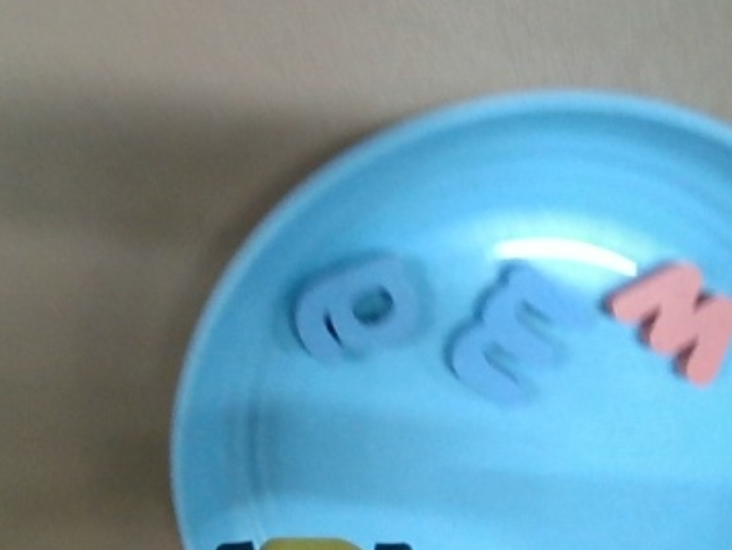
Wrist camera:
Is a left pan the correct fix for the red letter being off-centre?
no
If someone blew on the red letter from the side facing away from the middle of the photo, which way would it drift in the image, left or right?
left
